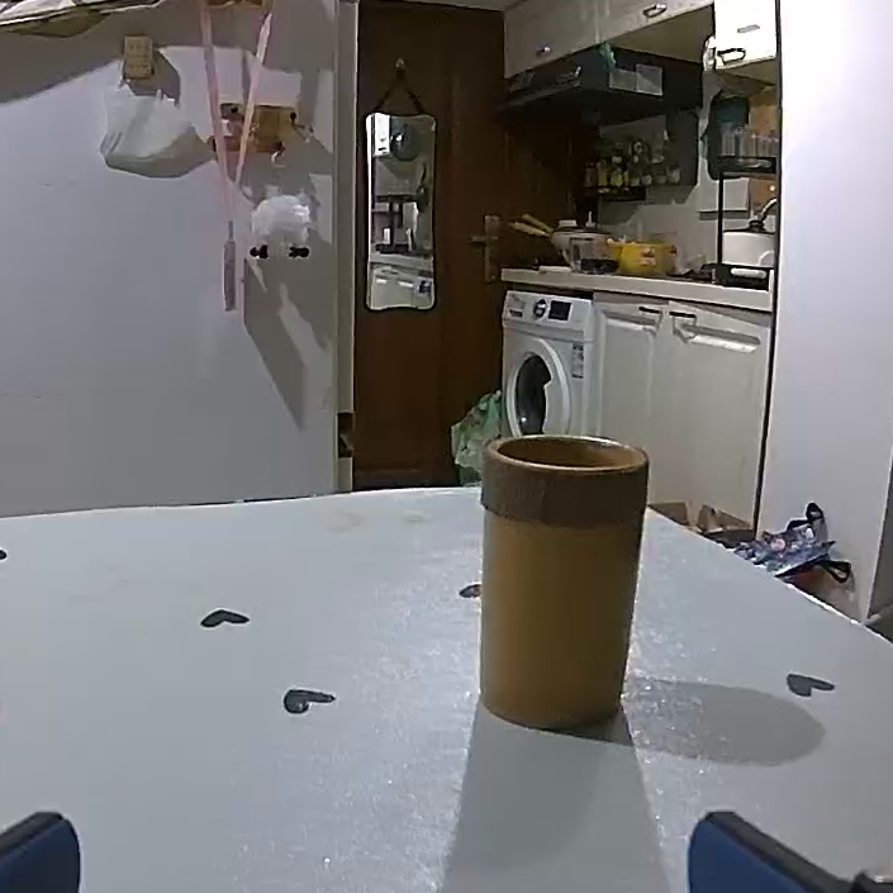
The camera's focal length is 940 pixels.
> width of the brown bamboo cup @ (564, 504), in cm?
6.7 cm
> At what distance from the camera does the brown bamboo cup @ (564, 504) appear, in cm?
37.7 cm
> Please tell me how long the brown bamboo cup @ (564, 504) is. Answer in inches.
5.3 in
